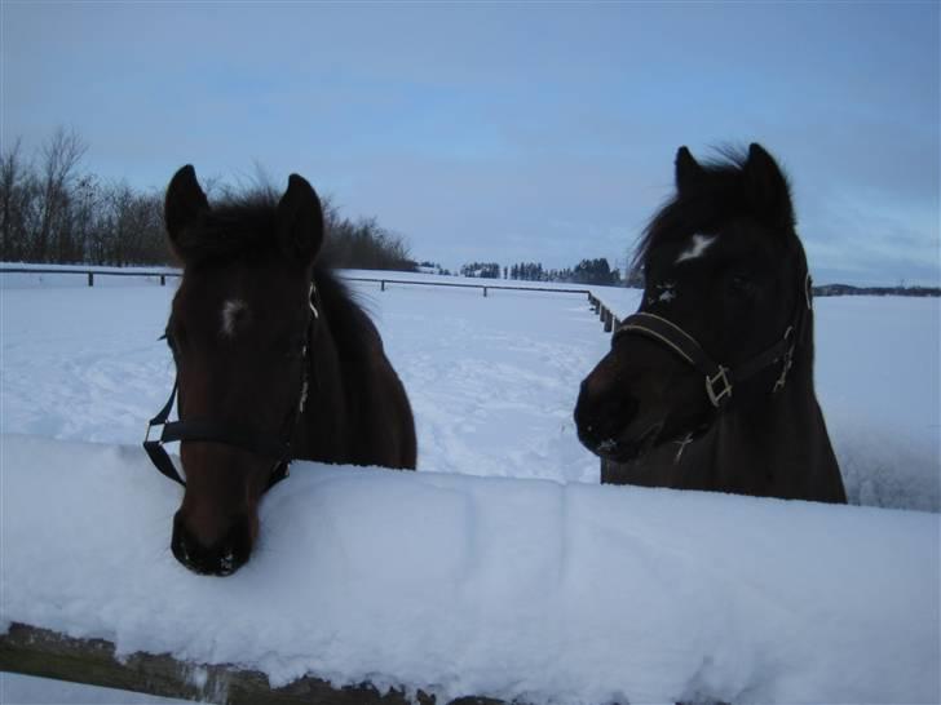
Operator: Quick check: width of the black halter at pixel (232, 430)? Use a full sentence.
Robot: The real width of the black halter at pixel (232, 430) is roughly 19.7 centimetres.
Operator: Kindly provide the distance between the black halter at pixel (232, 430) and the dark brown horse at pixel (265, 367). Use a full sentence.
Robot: A straight line from the black halter at pixel (232, 430) to the dark brown horse at pixel (265, 367) would be 12.1 centimetres long.
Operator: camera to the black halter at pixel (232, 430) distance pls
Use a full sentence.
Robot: The black halter at pixel (232, 430) has a depth from the camera of 95.1 centimetres.
